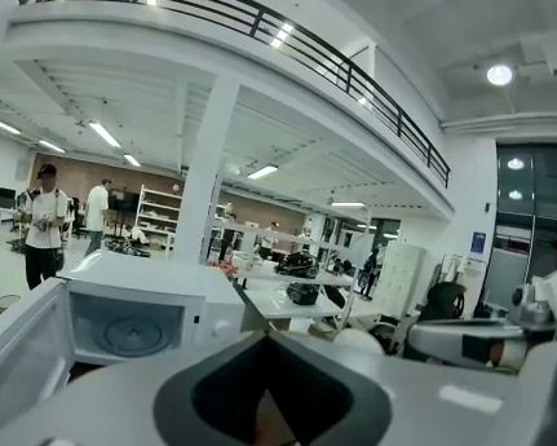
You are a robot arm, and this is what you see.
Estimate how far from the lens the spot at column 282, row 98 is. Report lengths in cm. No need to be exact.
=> Seen from the camera, the spot at column 282, row 98 lies at a depth of 156 centimeters.
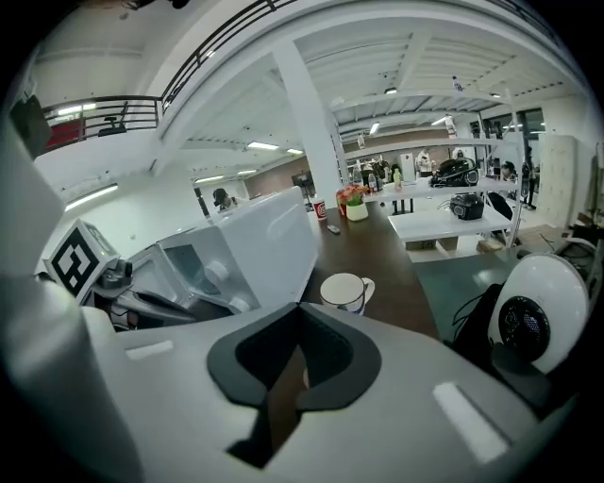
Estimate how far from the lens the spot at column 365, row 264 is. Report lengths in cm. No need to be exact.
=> Seen from the camera, the spot at column 365, row 264 lies at a depth of 39 centimeters.
